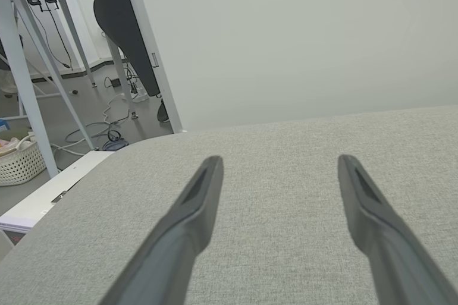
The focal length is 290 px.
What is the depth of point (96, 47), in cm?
271.1
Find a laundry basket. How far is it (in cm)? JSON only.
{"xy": [3, 161], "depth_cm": 111.4}
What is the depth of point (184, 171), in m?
0.39
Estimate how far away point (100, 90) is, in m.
2.38
